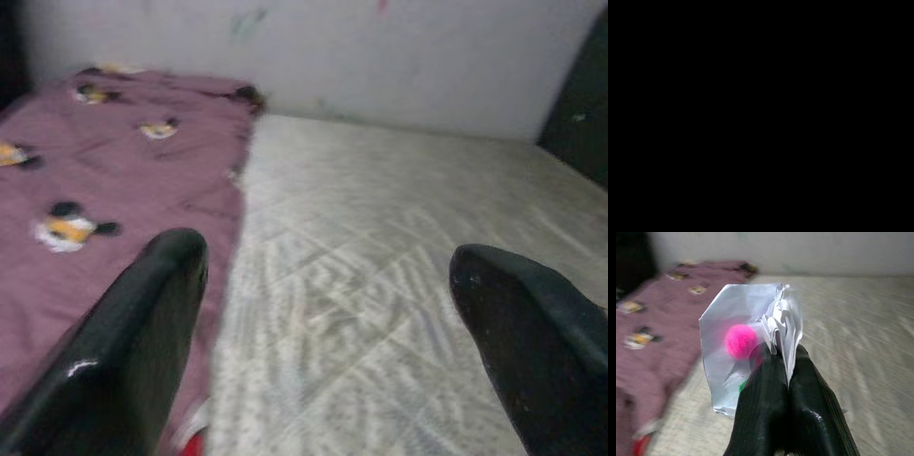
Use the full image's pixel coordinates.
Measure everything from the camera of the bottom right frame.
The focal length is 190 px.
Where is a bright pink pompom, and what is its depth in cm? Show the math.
Pixel: (741, 340)
Opposite edges: (730, 354), (750, 326)
Span in pixels = √((750 - 730)² + (354 - 326)²) = 34 px
Real span ≈ 2.0 cm
Depth = focal length × real span / span in pixels = 190 × 2.0 / 34 = 11.2 cm
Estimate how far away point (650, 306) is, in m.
0.945
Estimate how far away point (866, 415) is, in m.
0.461
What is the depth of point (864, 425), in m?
0.442
